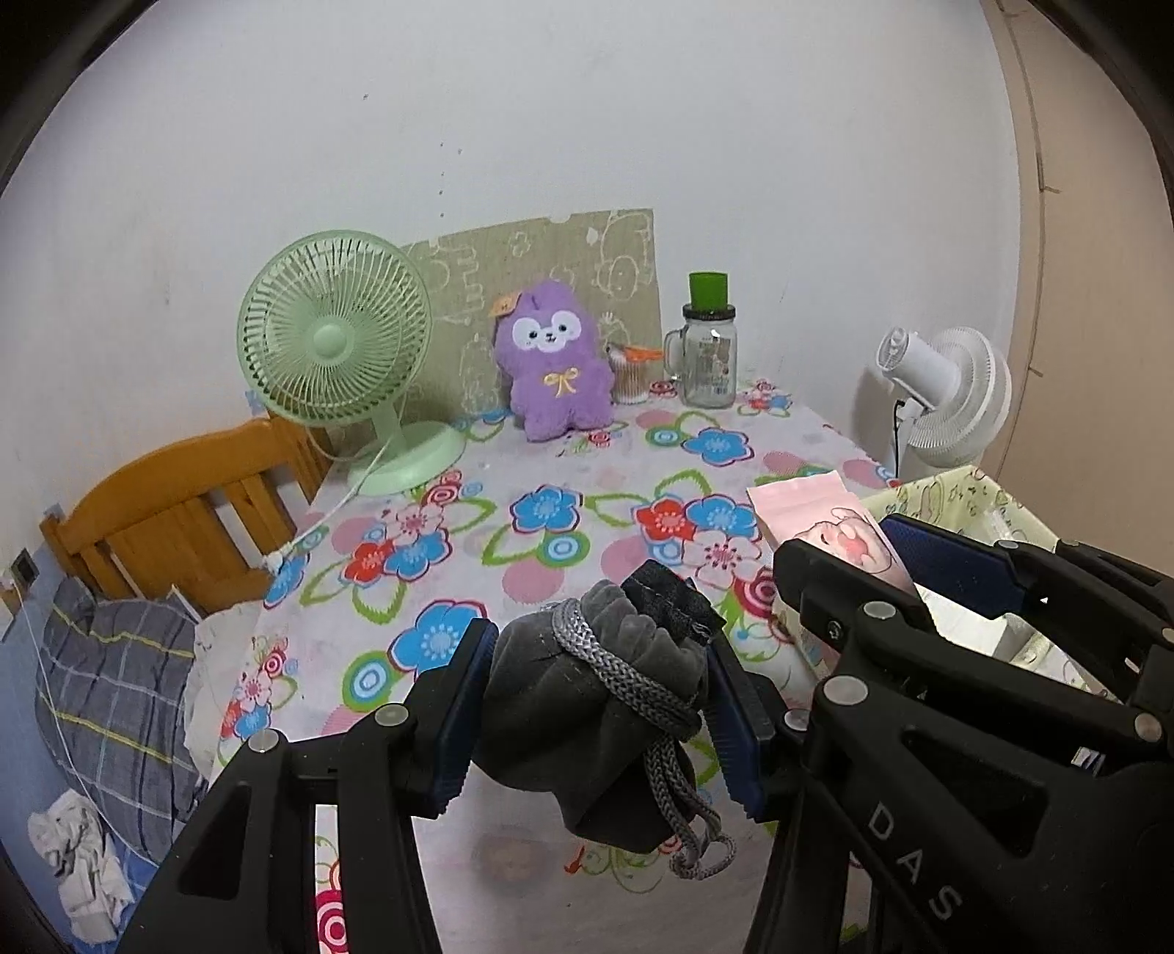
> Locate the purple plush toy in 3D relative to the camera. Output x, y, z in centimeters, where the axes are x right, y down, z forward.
(-5.7, -21.8, 55.0)
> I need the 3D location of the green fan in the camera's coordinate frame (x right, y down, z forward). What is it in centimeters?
(-24.9, -18.8, 35.9)
